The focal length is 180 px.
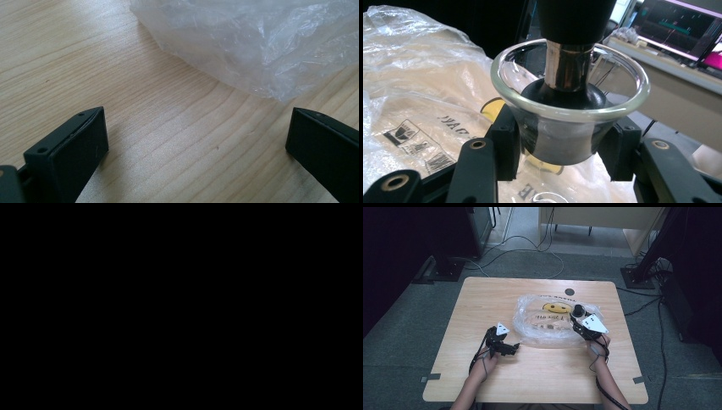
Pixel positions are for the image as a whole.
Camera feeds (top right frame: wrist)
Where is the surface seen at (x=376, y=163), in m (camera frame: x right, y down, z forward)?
(-0.115, 0.044, 0.128)

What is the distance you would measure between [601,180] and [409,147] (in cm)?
23.2

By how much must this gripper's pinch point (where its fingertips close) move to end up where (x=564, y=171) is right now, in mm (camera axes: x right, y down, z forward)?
(19, 79, 113)

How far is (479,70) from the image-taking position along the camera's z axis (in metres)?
0.296

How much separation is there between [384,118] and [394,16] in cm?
13.0

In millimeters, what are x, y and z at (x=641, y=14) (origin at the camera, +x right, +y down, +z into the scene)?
(1556, -1350, 2848)

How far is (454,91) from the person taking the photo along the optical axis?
30.4cm

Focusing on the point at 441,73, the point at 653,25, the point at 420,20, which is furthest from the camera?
the point at 653,25

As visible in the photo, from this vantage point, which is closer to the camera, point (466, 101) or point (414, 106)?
point (414, 106)

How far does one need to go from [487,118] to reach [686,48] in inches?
129.58

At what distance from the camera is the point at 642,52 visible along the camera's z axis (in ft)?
4.012

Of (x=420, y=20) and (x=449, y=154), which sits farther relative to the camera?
(x=420, y=20)

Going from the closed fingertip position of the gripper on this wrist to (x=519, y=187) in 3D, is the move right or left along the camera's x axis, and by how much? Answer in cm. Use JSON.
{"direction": "left", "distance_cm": 3.3}

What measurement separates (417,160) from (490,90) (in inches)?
5.41

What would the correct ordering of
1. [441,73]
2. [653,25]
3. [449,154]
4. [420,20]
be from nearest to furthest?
[449,154] < [420,20] < [441,73] < [653,25]

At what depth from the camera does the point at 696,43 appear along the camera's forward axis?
8.409 ft

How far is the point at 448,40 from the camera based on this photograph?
277 millimetres

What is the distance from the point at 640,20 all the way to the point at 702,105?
7.436ft

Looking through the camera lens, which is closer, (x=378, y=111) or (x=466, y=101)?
(x=378, y=111)

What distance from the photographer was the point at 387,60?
0.791ft

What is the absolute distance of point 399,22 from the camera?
0.234 metres

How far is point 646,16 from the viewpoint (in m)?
2.834

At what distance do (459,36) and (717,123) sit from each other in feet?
4.686

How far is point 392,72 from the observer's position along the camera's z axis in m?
0.253

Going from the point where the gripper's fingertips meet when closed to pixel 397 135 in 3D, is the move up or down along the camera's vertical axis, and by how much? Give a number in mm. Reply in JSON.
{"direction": "down", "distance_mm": 33}

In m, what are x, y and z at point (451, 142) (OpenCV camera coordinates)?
(-0.111, 0.050, 0.223)

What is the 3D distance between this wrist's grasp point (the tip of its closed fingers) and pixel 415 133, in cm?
19.6
